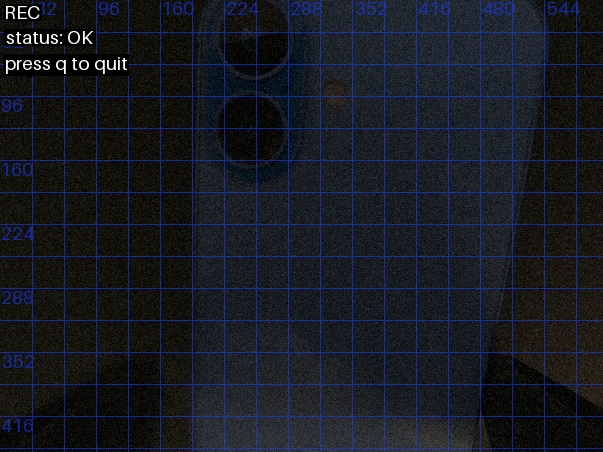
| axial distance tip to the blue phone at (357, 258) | 0.005 m. |
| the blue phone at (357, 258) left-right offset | Right by 0.008 m. |
